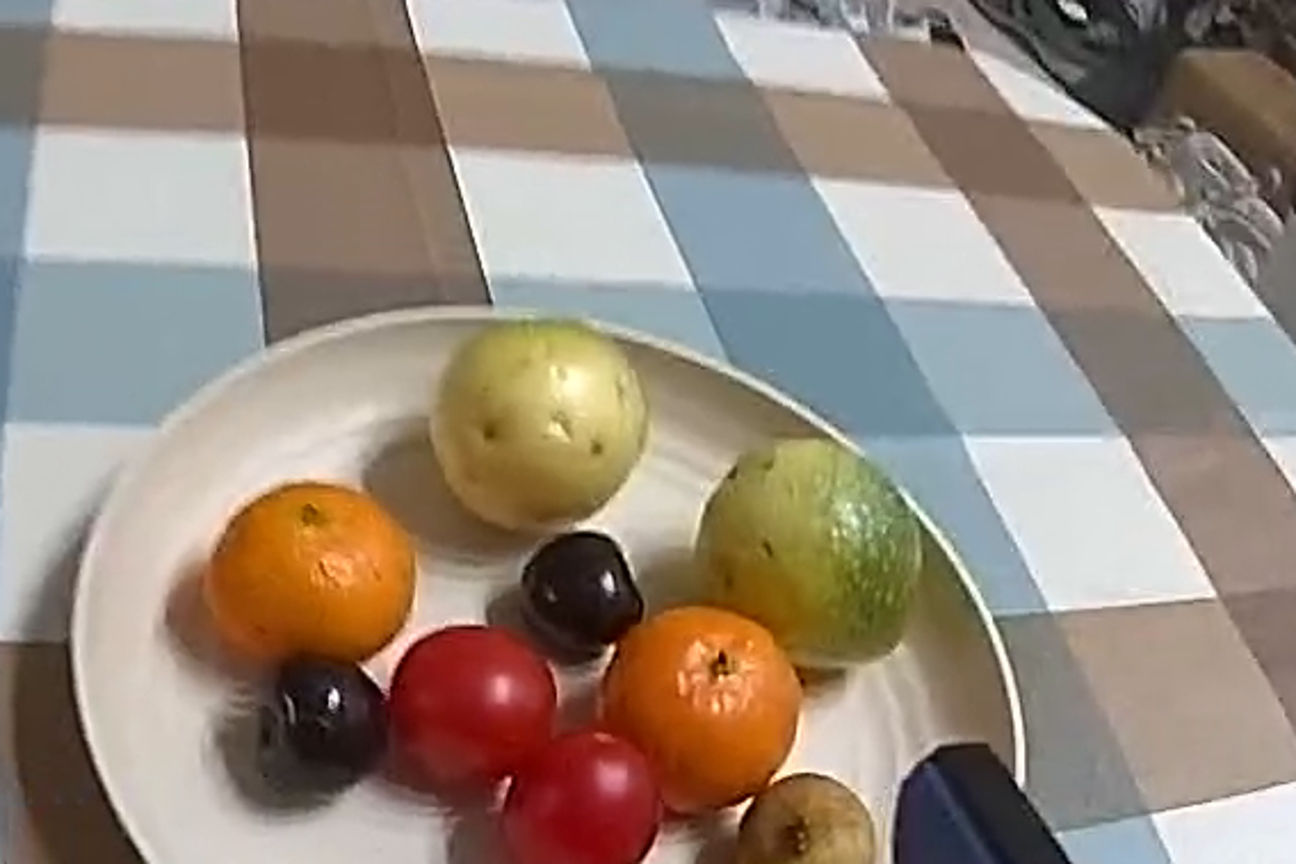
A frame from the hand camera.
<question>If the robot grabbed the yellow round fruit located at <539, 422> when it meant to grab the green-orange fruit located at <811, 548>, did it err to the left or right?</question>
<answer>Left.</answer>
<question>If this photo were flipped left-to-right, would the green-orange fruit located at <811, 548> be to the left or right of the yellow round fruit located at <539, 422>?</question>
<answer>Left.</answer>
